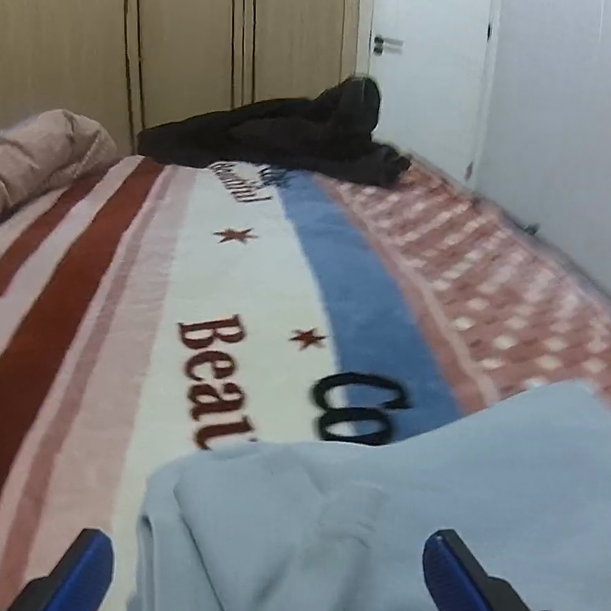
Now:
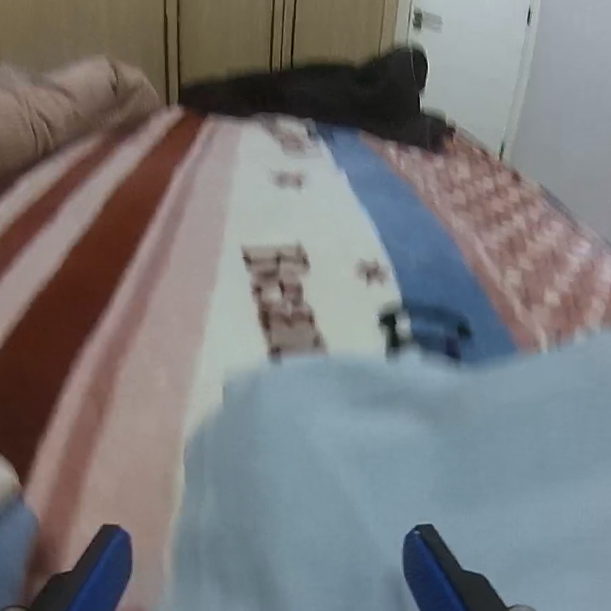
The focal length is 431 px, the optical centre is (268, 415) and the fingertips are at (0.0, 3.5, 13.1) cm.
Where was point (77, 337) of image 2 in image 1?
[18, 428]
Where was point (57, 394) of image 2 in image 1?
out of view
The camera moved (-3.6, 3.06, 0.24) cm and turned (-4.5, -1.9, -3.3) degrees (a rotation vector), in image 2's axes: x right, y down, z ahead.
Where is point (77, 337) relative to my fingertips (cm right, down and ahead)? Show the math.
In image 1: (18, 428)
Lens distortion: too large to triangulate
Depth by eye ≈ 26.5 cm
Right of the camera ≈ -12.8 cm
Down from the camera ≈ -5.2 cm
Offset = (right, down, depth) − fingertips = (-12.8, -5.2, 26.5) − (0.0, 3.5, 13.1) = (-12.8, -8.7, 13.4) cm
Would closing now pinch that exact spot? no
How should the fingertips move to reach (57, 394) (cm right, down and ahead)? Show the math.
In image 1: out of view, so can't triangulate
Depth by eye ≈ 22.9 cm
Right of the camera ≈ -12.3 cm
Down from the camera ≈ -1.2 cm
Offset = (right, down, depth) − fingertips = (-12.3, -1.2, 22.9) − (0.0, 3.5, 13.1) = (-12.3, -4.7, 9.8) cm
Would closing now pinch that exact spot? no
